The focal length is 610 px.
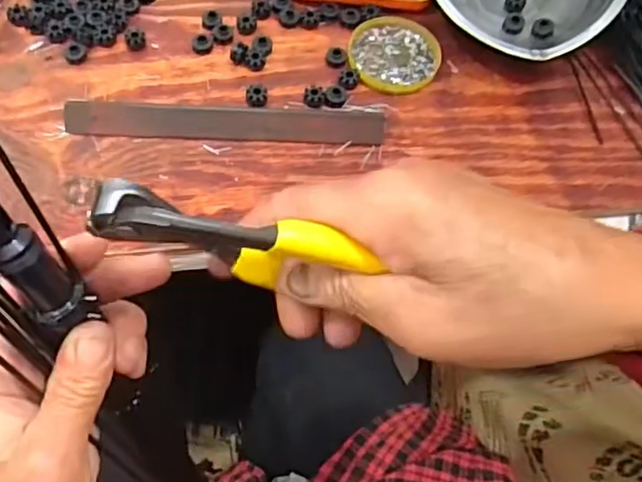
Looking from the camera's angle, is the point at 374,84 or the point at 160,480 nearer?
the point at 374,84

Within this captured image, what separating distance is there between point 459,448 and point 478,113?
0.29 m

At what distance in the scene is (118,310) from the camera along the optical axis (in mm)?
276

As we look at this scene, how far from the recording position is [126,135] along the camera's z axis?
0.50 m

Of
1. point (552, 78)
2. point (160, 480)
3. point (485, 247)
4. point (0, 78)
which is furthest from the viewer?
point (160, 480)

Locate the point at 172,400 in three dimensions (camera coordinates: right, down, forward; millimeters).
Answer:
(-262, 280, 1077)

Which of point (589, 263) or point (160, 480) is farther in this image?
point (160, 480)

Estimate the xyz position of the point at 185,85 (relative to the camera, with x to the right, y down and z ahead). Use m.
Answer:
(-0.121, -0.139, 0.534)

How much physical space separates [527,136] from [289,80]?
0.713 ft

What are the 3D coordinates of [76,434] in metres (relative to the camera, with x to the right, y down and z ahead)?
(-0.097, 0.077, 0.241)

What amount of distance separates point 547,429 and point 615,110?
0.45 m

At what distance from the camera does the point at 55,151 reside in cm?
49.0

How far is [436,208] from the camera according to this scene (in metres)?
0.20

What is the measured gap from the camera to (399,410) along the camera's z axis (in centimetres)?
56.8

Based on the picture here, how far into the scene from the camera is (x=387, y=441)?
54.1 cm

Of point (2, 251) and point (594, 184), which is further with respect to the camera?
point (594, 184)

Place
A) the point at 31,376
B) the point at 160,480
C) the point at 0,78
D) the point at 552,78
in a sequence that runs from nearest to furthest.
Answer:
the point at 31,376 < the point at 0,78 < the point at 552,78 < the point at 160,480

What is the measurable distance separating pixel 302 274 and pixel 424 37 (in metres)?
0.42

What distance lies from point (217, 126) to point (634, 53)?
0.40 metres

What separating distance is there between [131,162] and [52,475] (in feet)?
1.02

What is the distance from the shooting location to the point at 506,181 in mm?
526

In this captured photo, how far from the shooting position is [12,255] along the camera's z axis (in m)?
0.21

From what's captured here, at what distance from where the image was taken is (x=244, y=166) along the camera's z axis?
19.79 inches
